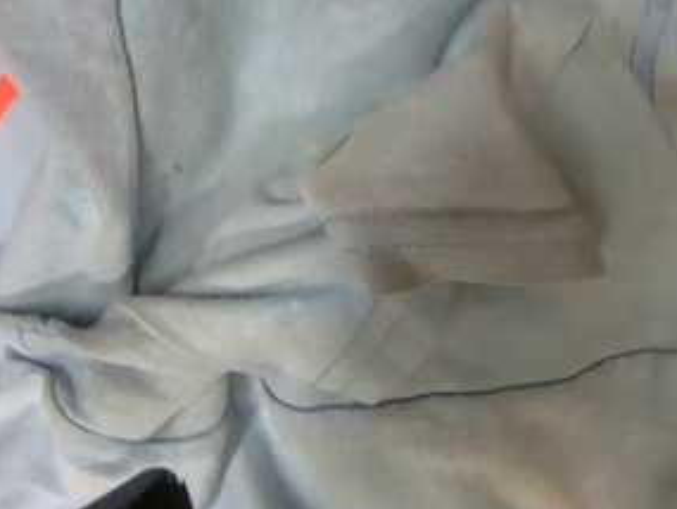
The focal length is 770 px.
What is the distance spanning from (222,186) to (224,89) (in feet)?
0.081

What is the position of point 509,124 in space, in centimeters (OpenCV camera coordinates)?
(3.9, -3.0, 17.3)

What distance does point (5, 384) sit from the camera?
22.1cm

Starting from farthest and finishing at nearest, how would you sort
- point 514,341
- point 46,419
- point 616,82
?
point 46,419 → point 514,341 → point 616,82

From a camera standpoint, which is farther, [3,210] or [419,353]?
[3,210]

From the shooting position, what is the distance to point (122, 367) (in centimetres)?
20.9

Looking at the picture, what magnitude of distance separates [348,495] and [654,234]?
0.104 m

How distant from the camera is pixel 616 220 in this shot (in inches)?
6.96

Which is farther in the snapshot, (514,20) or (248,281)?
(248,281)

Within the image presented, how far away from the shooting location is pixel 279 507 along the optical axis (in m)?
0.215

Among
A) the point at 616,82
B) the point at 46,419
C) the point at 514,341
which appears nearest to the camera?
the point at 616,82

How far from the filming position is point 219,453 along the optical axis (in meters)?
0.214

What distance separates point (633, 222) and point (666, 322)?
0.091 ft

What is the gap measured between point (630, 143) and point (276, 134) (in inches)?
3.52

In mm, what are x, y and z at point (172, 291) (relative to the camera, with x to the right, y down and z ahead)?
(-41, 9, 207)

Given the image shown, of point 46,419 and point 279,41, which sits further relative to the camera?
point 46,419

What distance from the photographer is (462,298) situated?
19.0cm

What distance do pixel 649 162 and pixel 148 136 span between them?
0.121m

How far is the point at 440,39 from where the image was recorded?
19.4 centimetres

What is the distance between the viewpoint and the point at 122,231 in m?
0.199

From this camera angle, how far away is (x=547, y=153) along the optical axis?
17.6 cm

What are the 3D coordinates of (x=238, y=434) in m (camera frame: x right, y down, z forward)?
(-0.025, 0.048, 0.214)

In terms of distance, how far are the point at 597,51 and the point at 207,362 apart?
123mm
